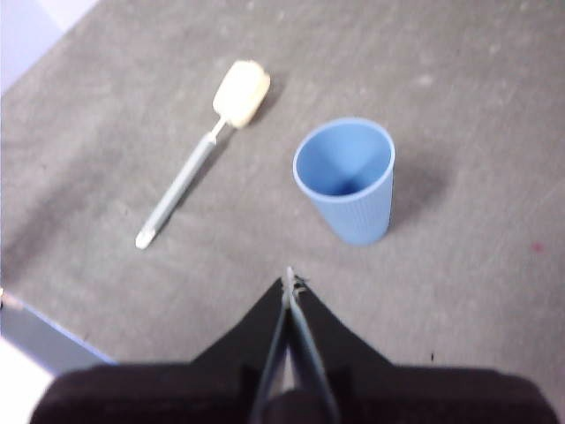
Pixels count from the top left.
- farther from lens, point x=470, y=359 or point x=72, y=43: point x=72, y=43
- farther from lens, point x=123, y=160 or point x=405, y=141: point x=123, y=160
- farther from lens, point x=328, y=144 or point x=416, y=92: point x=416, y=92
